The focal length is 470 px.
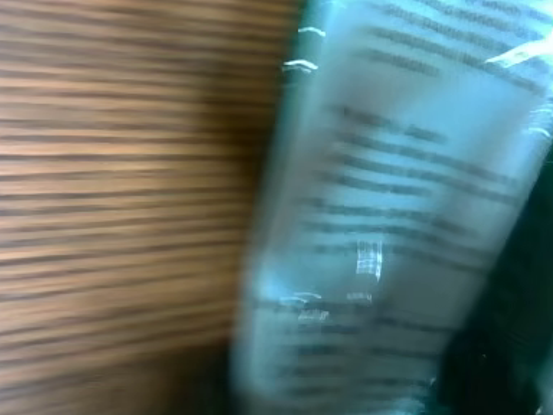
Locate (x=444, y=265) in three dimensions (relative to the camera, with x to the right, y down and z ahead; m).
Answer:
(0.031, 0.011, 0.083)

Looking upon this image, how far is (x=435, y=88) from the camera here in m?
0.077

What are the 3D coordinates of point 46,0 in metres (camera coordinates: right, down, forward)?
(-0.033, -0.031, 0.073)

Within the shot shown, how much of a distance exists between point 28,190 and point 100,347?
0.031 meters

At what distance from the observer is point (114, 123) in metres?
0.081

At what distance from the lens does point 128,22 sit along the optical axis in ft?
0.254

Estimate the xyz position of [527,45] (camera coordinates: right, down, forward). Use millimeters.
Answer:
(44, -28, 76)

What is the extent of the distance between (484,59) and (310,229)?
4.2cm

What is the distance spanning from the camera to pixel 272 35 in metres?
0.085

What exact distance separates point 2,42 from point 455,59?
0.070m

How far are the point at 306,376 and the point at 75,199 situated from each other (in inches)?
1.94

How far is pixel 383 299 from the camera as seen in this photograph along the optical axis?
0.082 meters

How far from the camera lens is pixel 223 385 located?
77 millimetres

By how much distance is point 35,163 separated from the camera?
0.259 ft

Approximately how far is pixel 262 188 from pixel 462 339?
0.159 feet

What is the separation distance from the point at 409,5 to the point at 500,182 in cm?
3.6

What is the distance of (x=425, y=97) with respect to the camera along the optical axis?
7.7 cm

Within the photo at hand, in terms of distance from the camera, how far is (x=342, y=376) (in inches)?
3.28
